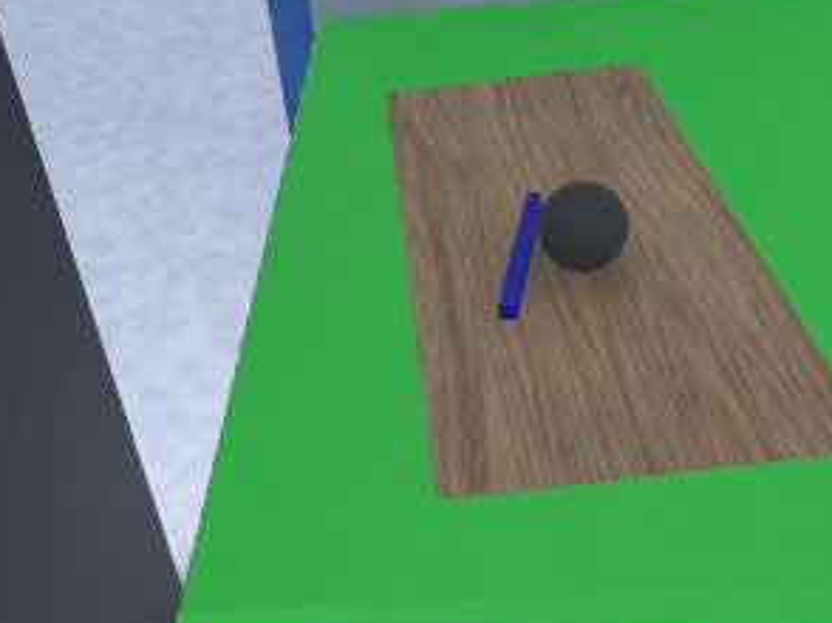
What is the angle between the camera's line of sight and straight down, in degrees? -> 55
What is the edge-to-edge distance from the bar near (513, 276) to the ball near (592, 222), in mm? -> 10
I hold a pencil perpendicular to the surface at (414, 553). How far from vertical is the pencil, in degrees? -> 0
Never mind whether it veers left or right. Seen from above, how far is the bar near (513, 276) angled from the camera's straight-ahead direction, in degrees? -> 15
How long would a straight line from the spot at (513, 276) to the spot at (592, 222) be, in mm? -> 59
